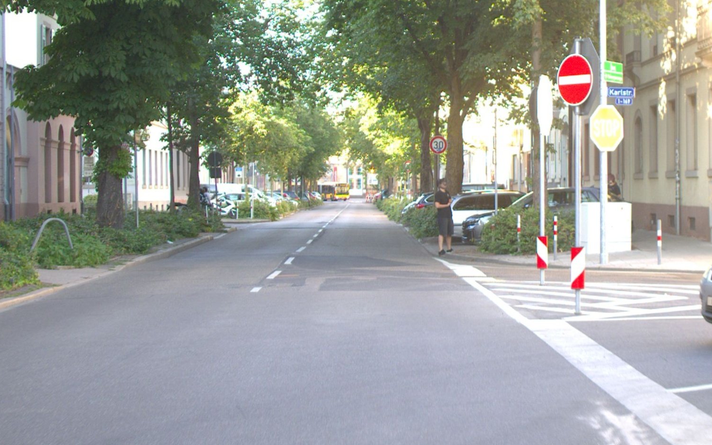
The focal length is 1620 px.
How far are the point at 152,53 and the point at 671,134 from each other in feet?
54.4

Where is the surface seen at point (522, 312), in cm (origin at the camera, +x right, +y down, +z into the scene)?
(193, 104, 1875)

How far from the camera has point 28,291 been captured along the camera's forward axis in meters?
24.6

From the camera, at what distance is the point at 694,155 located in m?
42.0

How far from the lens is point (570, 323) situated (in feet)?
57.4

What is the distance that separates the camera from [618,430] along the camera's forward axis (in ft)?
32.4

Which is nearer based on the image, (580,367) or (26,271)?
(580,367)

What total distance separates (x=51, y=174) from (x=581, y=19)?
27.6m

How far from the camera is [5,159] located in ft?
171

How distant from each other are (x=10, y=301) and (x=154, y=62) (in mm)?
16084

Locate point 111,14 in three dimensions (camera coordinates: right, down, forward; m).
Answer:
(-5.74, -4.85, 38.11)

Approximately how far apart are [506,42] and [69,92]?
11.8m

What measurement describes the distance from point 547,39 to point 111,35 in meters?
10.1

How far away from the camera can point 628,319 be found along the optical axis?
18116mm

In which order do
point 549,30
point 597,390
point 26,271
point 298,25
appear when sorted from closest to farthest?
point 597,390 < point 26,271 < point 549,30 < point 298,25

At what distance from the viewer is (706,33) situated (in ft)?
135

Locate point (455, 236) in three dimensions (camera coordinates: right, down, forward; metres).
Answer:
(2.42, 0.34, 39.35)

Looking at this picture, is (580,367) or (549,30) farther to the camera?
(549,30)

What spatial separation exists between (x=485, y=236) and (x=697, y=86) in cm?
788

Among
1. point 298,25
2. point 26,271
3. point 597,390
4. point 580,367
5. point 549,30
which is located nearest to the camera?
point 597,390

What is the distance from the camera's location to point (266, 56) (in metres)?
61.4

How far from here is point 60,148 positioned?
2424 inches

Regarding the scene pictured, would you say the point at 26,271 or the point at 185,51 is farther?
the point at 185,51
